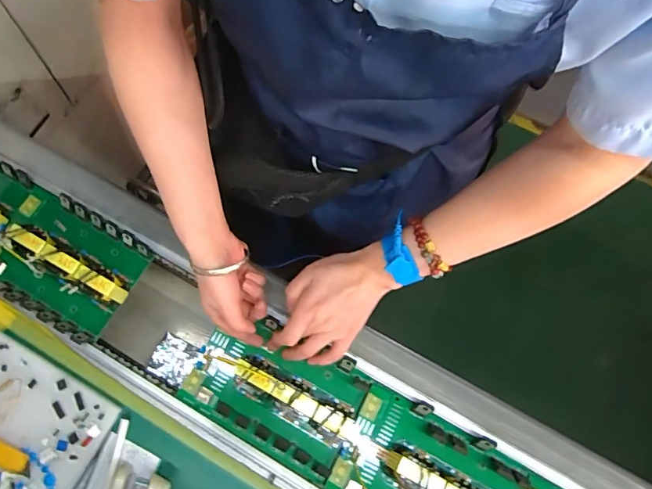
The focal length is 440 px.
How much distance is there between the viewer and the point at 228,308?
417 millimetres

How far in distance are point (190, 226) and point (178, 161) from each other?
0.193 feet

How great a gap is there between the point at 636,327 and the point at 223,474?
4.599 ft

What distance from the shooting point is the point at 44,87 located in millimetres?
703

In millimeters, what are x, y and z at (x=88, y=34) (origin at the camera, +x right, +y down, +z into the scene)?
(-413, -362, 727)

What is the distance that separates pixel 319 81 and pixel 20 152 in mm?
458

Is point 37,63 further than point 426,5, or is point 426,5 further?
point 37,63

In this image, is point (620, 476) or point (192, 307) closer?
point (620, 476)

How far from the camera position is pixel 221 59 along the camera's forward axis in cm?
45.2

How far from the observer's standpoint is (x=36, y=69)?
675mm

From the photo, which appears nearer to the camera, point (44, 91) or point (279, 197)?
point (279, 197)

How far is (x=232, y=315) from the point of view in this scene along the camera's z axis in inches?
16.56

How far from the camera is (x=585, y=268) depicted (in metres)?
1.46

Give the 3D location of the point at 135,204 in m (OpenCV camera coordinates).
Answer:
(-0.235, -0.049, 0.518)

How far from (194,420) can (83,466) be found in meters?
0.12

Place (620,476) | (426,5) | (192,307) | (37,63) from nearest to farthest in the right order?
(426,5)
(620,476)
(192,307)
(37,63)

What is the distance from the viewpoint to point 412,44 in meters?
0.24

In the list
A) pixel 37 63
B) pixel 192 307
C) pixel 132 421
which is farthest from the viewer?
pixel 37 63

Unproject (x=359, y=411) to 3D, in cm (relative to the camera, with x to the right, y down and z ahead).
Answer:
(3.3, 18.0, 48.3)

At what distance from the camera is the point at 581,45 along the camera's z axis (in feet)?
0.85

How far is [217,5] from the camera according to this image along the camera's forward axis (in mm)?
286

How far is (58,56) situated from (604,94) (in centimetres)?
77.2

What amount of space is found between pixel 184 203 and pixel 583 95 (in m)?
0.31
